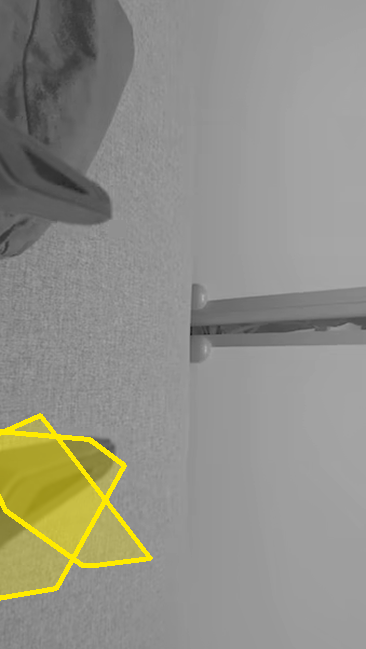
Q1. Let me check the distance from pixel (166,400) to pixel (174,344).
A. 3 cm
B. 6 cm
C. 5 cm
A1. C

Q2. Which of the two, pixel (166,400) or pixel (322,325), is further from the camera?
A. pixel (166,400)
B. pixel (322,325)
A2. B

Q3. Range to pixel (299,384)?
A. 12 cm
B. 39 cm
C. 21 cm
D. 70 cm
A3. D

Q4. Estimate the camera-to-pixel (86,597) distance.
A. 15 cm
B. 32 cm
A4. B

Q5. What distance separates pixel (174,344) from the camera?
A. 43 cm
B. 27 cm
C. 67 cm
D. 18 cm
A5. A

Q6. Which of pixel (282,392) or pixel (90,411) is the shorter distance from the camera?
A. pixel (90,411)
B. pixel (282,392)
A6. A

